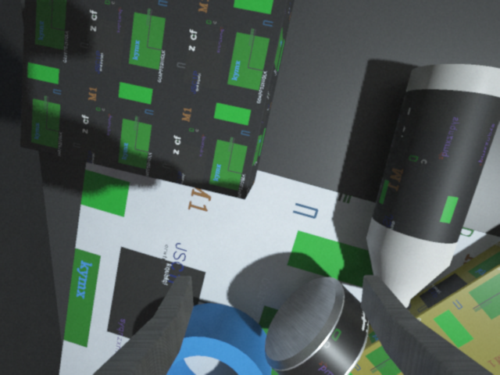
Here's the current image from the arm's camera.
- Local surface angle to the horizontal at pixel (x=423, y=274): 26°
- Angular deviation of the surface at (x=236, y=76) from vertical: 90°
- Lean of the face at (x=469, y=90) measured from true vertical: 79°
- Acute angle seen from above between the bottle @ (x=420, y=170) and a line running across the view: 81°
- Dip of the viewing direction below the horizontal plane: 76°
